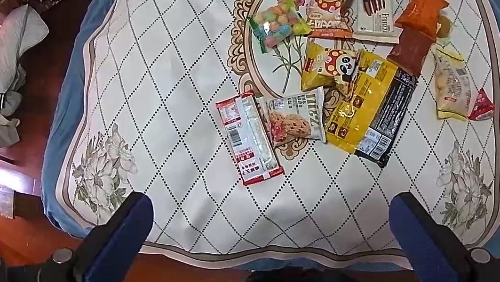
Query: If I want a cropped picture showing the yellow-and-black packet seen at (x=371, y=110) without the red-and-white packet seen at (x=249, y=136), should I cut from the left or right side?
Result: Left
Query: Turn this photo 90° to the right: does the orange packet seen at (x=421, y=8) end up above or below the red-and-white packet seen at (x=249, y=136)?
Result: Below
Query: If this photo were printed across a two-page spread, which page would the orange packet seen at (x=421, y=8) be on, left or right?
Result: Right
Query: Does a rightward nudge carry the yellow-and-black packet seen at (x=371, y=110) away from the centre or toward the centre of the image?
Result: Away from the centre
